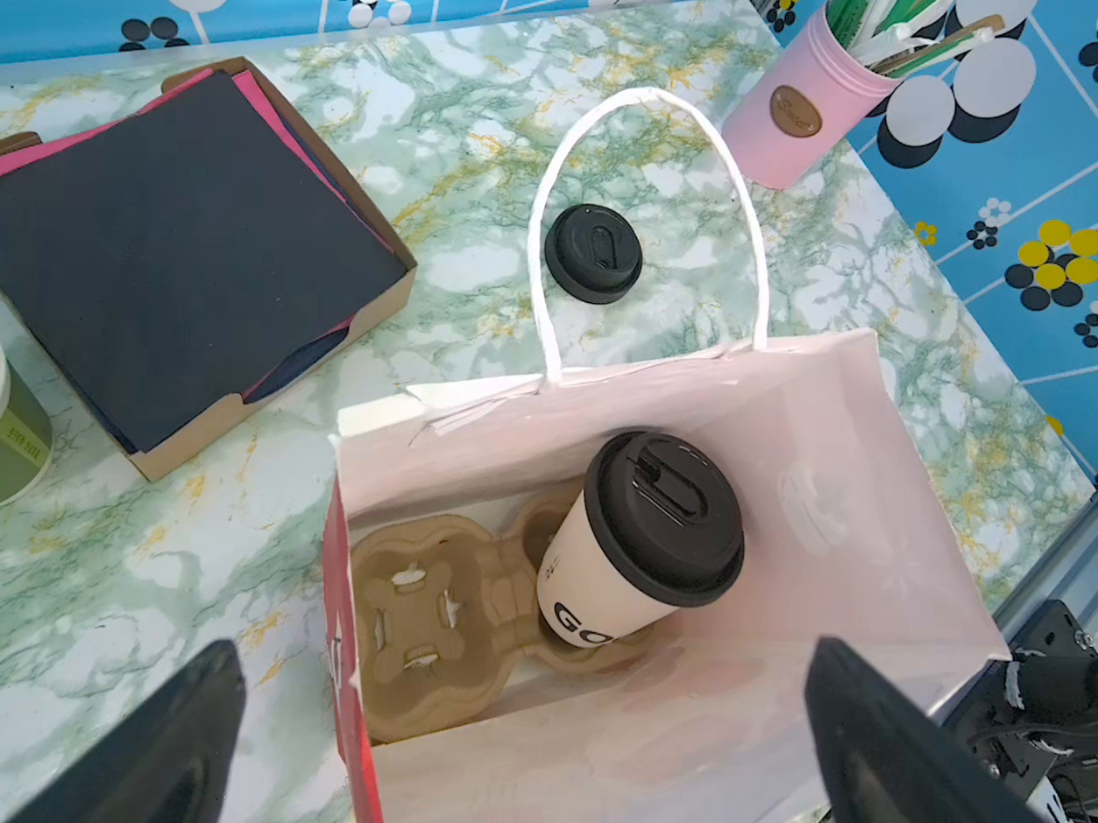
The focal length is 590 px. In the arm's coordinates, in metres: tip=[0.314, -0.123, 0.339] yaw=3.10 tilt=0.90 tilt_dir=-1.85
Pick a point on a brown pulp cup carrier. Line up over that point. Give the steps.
Brown pulp cup carrier: pixel (416, 627)
Going straight down, the gripper lands at: (380, 624)
Gap right in the image ≈ 0.020 m
Gap up in the image ≈ -0.001 m
Image right, in the arm's axes = (cos(yaw), sin(yaw)) = (cos(3.10), sin(3.10)) = (-0.999, 0.042)
Image up, in the arm's axes = (-sin(yaw), cos(yaw)) = (-0.042, -0.999)
Move = gap right × image right + gap up × image up = 0.020 × (-0.999, 0.042) + (-0.001) × (-0.042, -0.999) = (-0.020, 0.002) m
Target = tip + move = (0.314, -0.123) + (-0.020, 0.002) = (0.294, -0.121) m
Distance to move = √((-0.020)² + 0.002²) = 0.02010 m
Already lined up (within 0.02 m)? 0.02010 ≥ 0.02, so no
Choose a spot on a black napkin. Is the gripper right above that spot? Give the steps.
Black napkin: pixel (173, 256)
Going straight down, the gripper lands at: (380, 624)
Gap right in the image ≈ -0.148 m
Gap up in the image ≈ 0.204 m
Image right, in the arm's axes = (cos(yaw), sin(yaw)) = (cos(3.10), sin(3.10)) = (-0.999, 0.042)
Image up, in the arm's axes = (-sin(yaw), cos(yaw)) = (-0.042, -0.999)
Move = gap right × image right + gap up × image up = -0.148 × (-0.999, 0.042) + 0.204 × (-0.042, -0.999) = (0.139, -0.210) m
Target = tip + move = (0.314, -0.123) + (0.139, -0.210) = (0.453, -0.333) m
Distance to move = √(0.139² + (-0.210)²) = 0.252 m
Lined up (within 0.02 m)? 0.252 ≥ 0.02, so no
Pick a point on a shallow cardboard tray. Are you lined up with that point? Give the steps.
Shallow cardboard tray: pixel (202, 433)
Going straight down, the gripper lands at: (380, 624)
Gap right in the image ≈ -0.114 m
Gap up in the image ≈ 0.101 m
Image right, in the arm's axes = (cos(yaw), sin(yaw)) = (cos(3.10), sin(3.10)) = (-0.999, 0.042)
Image up, in the arm's axes = (-sin(yaw), cos(yaw)) = (-0.042, -0.999)
Move = gap right × image right + gap up × image up = -0.114 × (-0.999, 0.042) + 0.101 × (-0.042, -0.999) = (0.110, -0.106) m
Target = tip + move = (0.314, -0.123) + (0.110, -0.106) = (0.424, -0.229) m
Distance to move = √(0.110² + (-0.106)²) = 0.153 m
Lined up (within 0.02 m)? 0.153 ≥ 0.02, so no
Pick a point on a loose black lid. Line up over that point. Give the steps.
Loose black lid: pixel (591, 256)
Going straight down, the gripper lands at: (380, 624)
Gap right in the image ≈ 0.152 m
Gap up in the image ≈ 0.260 m
Image right, in the arm's axes = (cos(yaw), sin(yaw)) = (cos(3.10), sin(3.10)) = (-0.999, 0.042)
Image up, in the arm's axes = (-sin(yaw), cos(yaw)) = (-0.042, -0.999)
Move = gap right × image right + gap up × image up = 0.152 × (-0.999, 0.042) + 0.260 × (-0.042, -0.999) = (-0.163, -0.253) m
Target = tip + move = (0.314, -0.123) + (-0.163, -0.253) = (0.151, -0.376) m
Distance to move = √((-0.163)² + (-0.253)²) = 0.301 m
Already lined up (within 0.02 m)? 0.301 ≥ 0.02, so no
